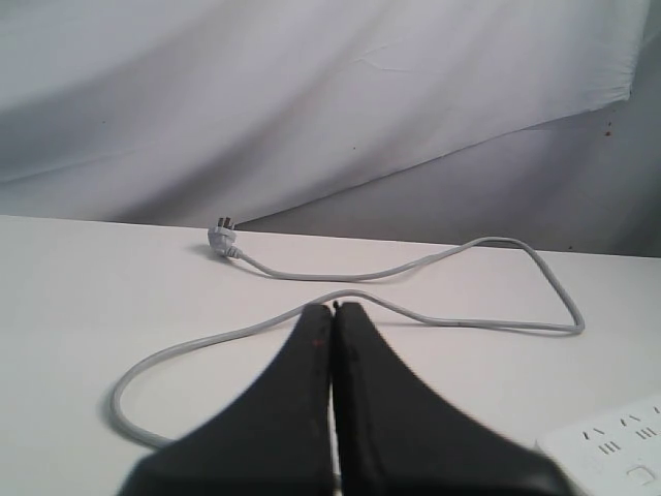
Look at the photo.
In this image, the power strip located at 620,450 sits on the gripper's right.
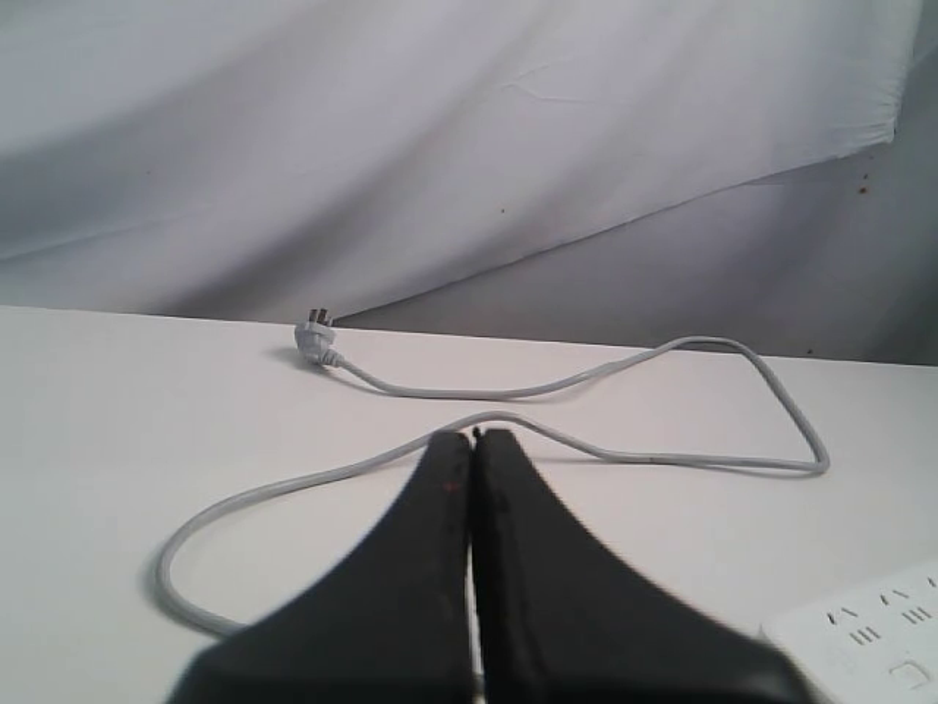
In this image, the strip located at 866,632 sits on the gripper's right.
